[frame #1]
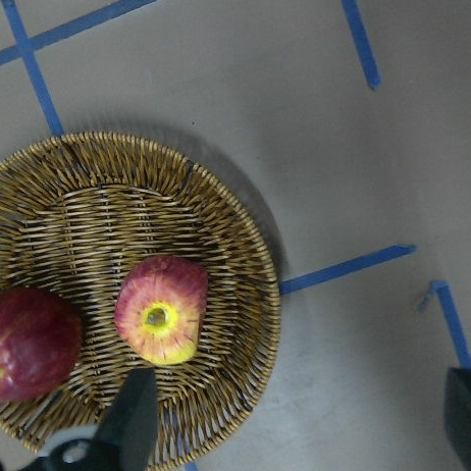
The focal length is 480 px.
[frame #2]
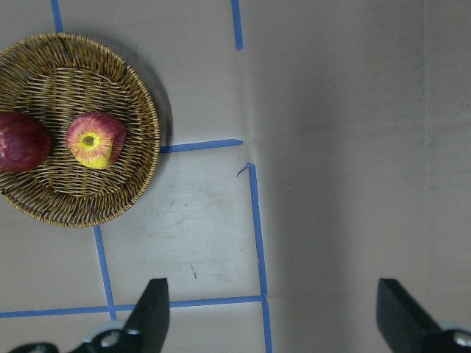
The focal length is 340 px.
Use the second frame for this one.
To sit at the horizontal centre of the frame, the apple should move right.
